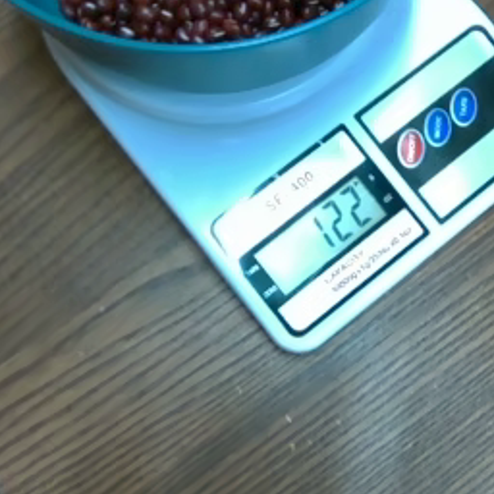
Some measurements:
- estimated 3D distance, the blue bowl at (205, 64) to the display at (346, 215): 4 in
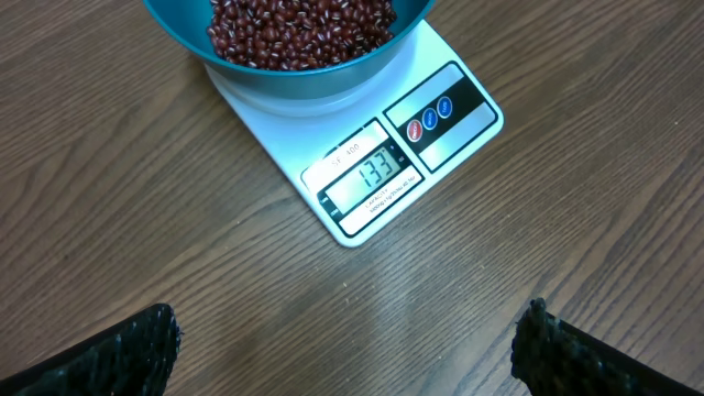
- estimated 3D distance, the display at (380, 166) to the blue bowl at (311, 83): 3 in
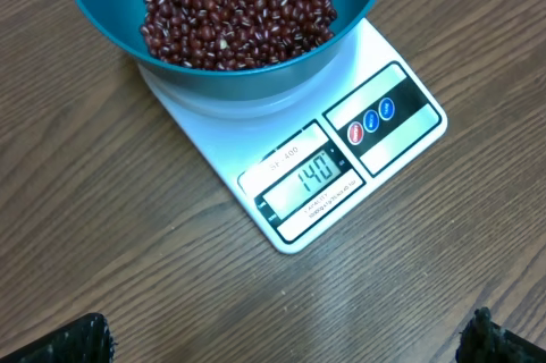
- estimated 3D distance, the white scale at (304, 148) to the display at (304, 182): 1 in
